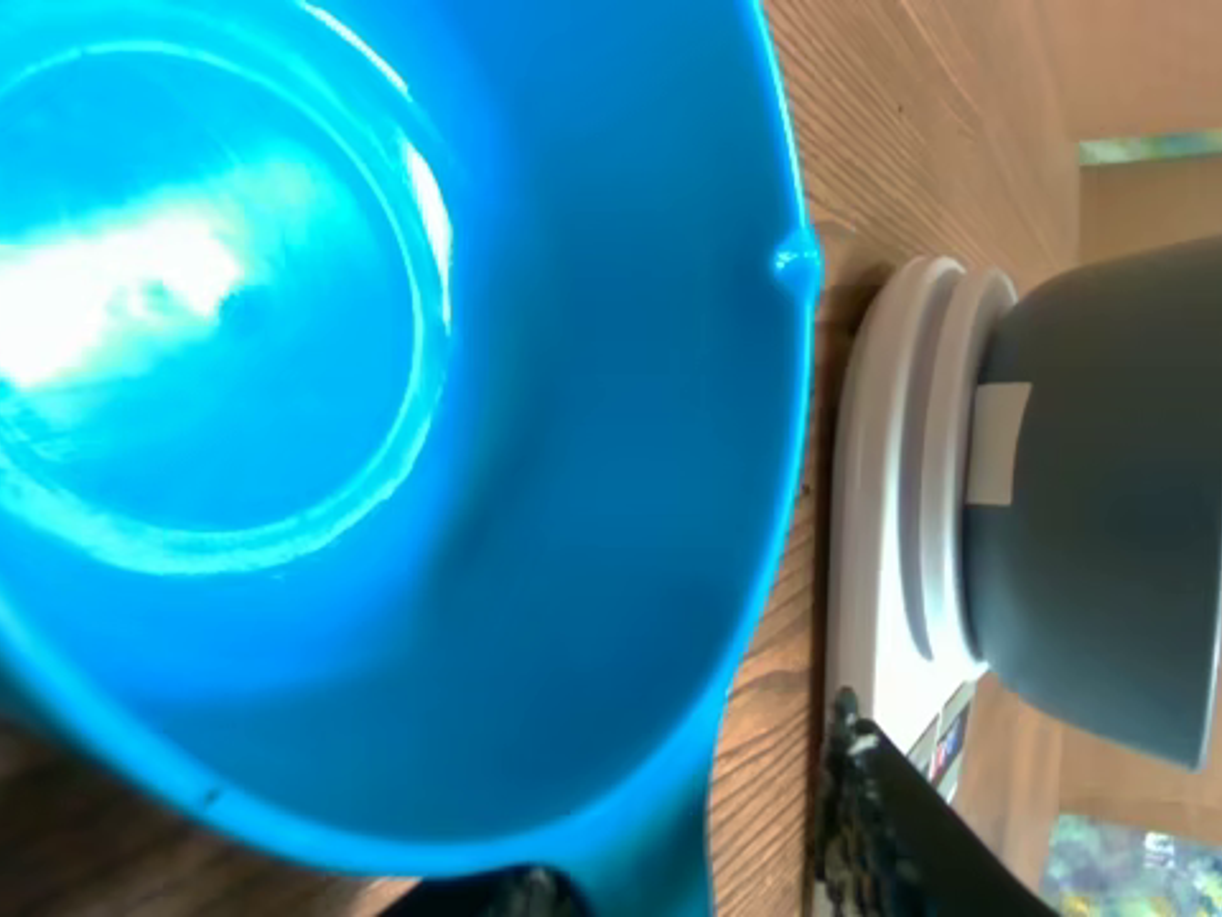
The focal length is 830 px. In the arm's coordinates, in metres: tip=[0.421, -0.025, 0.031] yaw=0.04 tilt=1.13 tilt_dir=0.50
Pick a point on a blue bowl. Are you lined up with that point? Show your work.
Blue bowl: at (418, 513)
Spot straight below the gripper: (435, 688)
Offset right in the picture ≈ -0.008 m
Offset up in the picture ≈ 0.026 m
Picture right, in the arm's axes = (cos(yaw), sin(yaw)) = (cos(0.04), sin(0.04)) = (0.999, 0.040)
Picture up, in the arm's axes = (-sin(yaw), cos(yaw)) = (-0.040, 0.999)
Move = offset right × picture right + offset up × picture up = -0.008 × (0.999, 0.040) + 0.026 × (-0.040, 0.999) = (-0.009, 0.026) m
Target = tip + move = (0.421, -0.025) + (-0.009, 0.026) = (0.412, 0.001) m
Length of the move = √((-0.009)² + 0.026²) = 0.028 m
Lined up (within 0.02 m)? 0.028 ≥ 0.02, so no
